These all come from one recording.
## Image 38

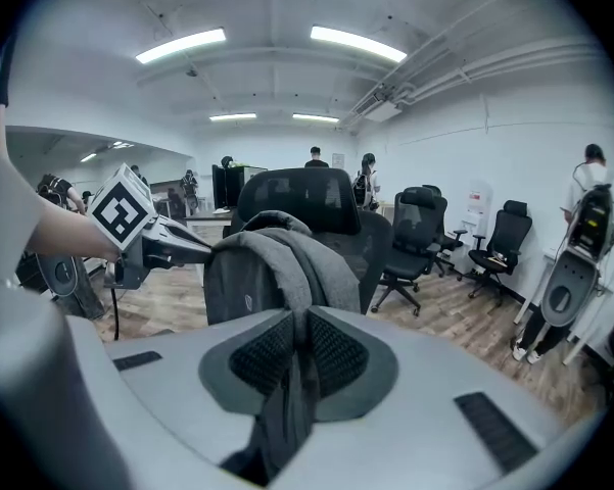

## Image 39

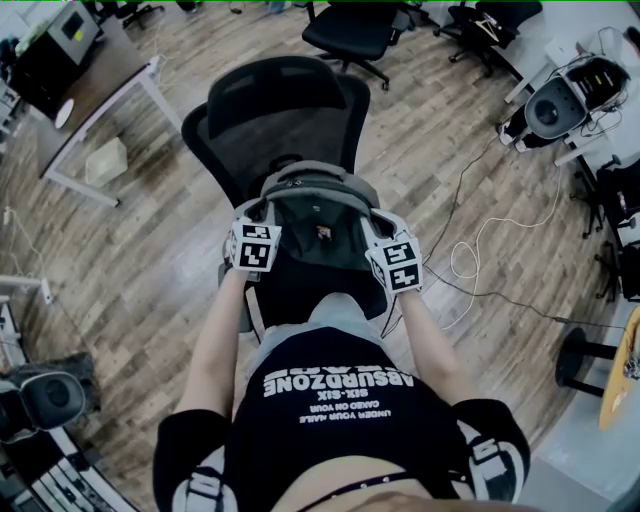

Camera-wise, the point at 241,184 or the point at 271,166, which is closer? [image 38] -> point at 241,184
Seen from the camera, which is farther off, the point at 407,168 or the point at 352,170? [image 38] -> point at 352,170
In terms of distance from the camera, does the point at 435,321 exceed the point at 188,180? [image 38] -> no
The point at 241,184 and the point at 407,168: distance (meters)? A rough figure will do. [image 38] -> 3.7
